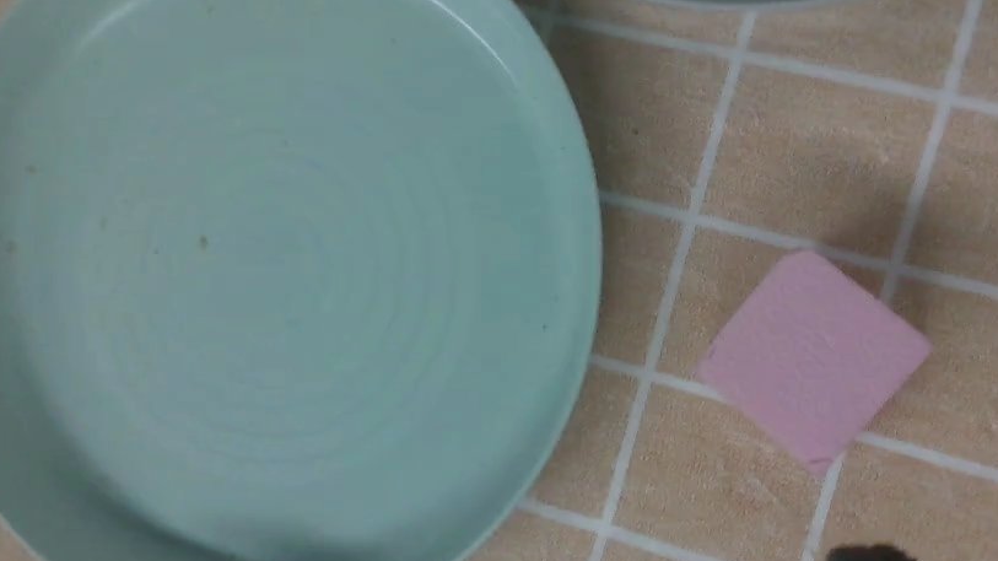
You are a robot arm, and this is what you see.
Pushing the pink cube seen at x=818, y=352 leftward: does that bring it nearer the image centre?
Answer: Yes
In a per-half count of items, which half's total, left or right, does the pink cube seen at x=818, y=352 not add to?
Answer: Left
